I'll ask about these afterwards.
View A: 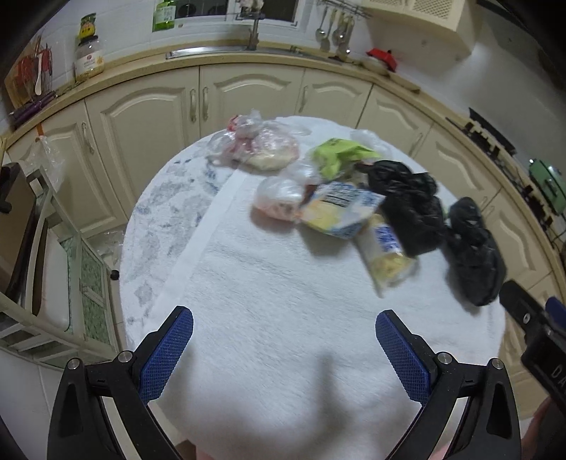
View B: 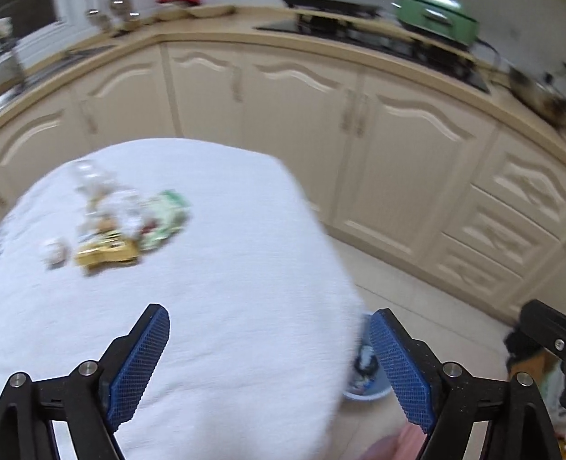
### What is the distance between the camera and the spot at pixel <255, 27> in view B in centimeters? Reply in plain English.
Maybe 79.1 cm.

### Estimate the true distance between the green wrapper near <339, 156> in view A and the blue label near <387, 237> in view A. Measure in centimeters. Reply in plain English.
Close to 10.4 cm.

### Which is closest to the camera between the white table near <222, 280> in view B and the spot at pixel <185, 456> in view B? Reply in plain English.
The spot at pixel <185, 456> in view B.

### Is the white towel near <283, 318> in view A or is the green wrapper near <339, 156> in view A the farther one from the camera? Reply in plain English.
The green wrapper, by depth.

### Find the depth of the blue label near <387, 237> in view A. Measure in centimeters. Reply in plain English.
Approximately 19.8 cm.

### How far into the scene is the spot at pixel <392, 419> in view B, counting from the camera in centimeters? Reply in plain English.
It's about 73.6 cm away.

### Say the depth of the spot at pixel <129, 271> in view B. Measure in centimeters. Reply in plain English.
Depth: 28.3 cm.

